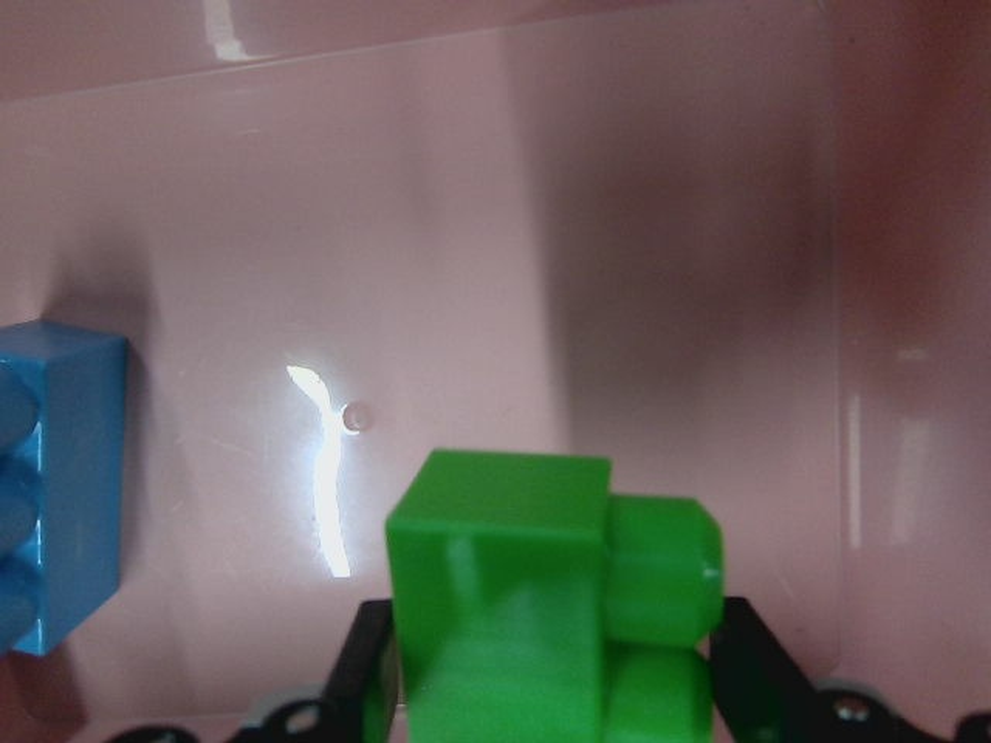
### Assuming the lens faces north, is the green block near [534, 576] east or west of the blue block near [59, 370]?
east

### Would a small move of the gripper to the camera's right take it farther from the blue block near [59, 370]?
yes

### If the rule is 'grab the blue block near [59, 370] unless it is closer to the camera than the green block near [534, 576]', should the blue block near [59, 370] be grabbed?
yes

